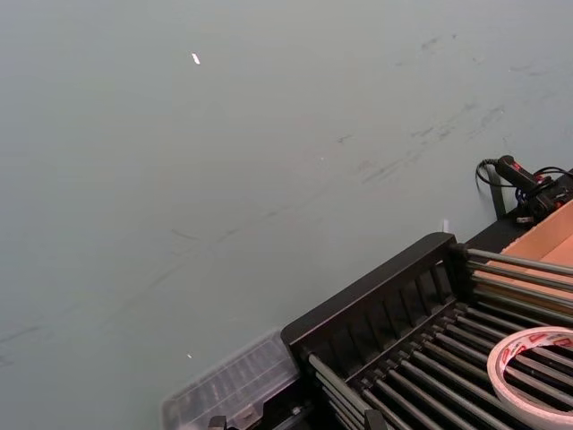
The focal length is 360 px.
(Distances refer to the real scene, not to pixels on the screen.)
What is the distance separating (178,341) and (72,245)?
6.51 inches

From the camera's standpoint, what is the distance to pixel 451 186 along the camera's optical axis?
54.3 centimetres

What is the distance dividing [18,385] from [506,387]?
488mm

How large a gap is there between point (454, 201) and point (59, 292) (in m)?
0.54

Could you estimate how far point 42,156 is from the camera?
0.35 m

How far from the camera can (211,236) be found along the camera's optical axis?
1.379 feet

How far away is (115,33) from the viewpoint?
1.128 ft

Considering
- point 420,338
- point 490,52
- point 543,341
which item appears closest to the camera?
point 543,341

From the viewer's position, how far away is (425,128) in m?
0.51

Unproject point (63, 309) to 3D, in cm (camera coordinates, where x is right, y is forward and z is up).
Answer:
(-24.7, 38.3, -10.3)

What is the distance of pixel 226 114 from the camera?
1.305ft

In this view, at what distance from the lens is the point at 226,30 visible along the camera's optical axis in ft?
1.23

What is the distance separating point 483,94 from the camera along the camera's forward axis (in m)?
0.53

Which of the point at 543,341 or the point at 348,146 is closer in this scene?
the point at 543,341

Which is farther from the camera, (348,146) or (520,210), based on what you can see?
(520,210)

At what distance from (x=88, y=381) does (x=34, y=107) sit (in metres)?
0.30

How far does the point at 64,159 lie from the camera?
13.99 inches

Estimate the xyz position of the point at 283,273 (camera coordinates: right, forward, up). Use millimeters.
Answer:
(-8, 461, -76)

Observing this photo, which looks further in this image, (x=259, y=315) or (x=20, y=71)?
(x=259, y=315)

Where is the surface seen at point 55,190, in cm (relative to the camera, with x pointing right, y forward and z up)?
(-23.8, 35.9, 2.5)

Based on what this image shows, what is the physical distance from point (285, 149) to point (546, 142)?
48.8cm

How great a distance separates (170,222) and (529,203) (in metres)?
0.50

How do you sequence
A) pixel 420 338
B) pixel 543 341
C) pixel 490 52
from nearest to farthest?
1. pixel 543 341
2. pixel 420 338
3. pixel 490 52
